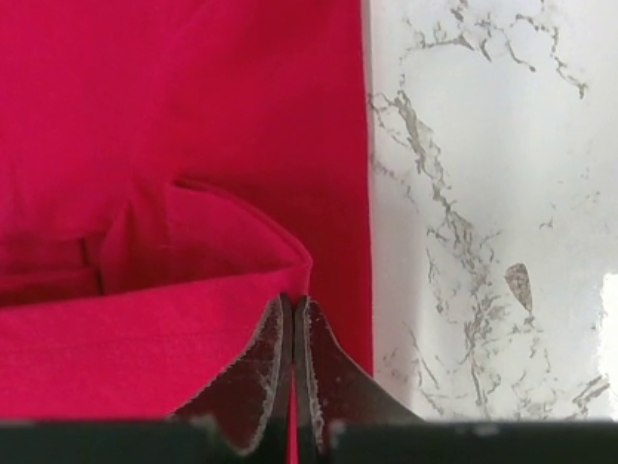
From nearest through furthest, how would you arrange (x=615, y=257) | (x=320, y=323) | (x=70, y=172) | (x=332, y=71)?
(x=320, y=323) → (x=615, y=257) → (x=332, y=71) → (x=70, y=172)

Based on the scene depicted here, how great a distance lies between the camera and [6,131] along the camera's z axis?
0.237 m

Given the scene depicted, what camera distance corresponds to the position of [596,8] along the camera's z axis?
170 mm

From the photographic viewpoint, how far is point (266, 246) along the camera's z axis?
0.632 feet

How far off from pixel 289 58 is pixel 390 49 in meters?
0.034

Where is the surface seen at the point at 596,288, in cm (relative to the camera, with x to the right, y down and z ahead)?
(8.8, 1.7, 17.8)

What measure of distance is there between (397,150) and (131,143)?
101 millimetres

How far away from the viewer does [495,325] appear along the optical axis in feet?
0.621

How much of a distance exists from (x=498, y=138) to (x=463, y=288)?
5.0 cm

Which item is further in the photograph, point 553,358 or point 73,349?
point 73,349

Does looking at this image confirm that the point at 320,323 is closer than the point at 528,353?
Yes

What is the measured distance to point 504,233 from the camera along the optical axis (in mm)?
186

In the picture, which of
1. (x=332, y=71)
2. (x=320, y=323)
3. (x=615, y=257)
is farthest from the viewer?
(x=332, y=71)

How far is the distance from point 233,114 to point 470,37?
0.272 ft

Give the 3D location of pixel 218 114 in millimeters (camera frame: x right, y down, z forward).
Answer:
(-32, -41, 205)

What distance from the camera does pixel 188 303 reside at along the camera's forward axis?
194 mm

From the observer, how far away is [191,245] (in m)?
0.211

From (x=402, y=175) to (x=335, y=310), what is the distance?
0.051 meters

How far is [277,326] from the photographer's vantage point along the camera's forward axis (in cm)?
12.3

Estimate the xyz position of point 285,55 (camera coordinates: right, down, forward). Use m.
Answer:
(-0.008, -0.060, 0.197)

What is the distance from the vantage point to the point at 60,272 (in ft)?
0.769

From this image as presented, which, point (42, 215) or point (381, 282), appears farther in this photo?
point (42, 215)

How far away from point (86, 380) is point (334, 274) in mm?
100
